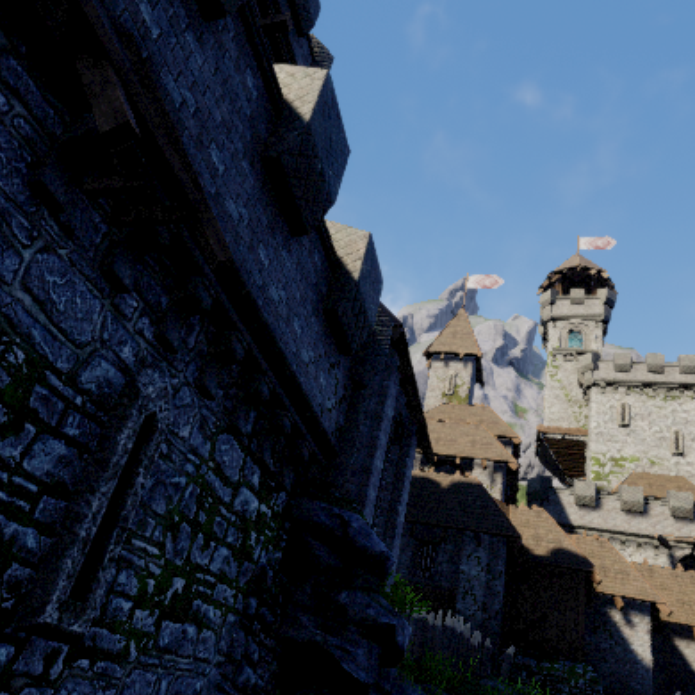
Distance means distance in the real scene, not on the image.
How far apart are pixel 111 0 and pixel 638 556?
4575 centimetres

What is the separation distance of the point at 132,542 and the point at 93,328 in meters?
2.29

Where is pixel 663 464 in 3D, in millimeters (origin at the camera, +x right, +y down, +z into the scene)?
(25825, 9894, 49283)

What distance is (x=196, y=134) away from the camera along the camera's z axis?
599 centimetres

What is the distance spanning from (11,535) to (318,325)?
6.08 metres

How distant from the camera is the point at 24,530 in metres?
4.33

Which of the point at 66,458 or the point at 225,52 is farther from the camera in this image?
the point at 225,52

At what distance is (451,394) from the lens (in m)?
41.3

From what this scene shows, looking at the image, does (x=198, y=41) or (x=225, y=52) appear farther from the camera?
(x=225, y=52)

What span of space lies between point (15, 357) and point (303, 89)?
218 inches

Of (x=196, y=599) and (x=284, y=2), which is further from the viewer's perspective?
(x=284, y=2)

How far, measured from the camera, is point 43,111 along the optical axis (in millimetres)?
4553

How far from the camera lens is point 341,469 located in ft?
35.0

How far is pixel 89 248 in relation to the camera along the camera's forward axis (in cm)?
505

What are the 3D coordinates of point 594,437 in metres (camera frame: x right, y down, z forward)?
(21.37, 8.15, 51.93)

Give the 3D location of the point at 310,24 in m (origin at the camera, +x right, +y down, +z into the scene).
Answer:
(-1.47, -11.87, 22.19)

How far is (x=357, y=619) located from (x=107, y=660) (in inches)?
211

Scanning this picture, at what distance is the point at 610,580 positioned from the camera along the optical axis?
26804 mm

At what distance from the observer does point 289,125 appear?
7.61 metres

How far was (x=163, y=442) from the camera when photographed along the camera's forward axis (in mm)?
5927

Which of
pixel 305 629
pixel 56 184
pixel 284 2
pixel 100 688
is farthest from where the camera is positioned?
pixel 284 2

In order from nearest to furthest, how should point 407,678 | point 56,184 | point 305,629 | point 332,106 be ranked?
point 56,184
point 332,106
point 305,629
point 407,678

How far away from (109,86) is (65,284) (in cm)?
192
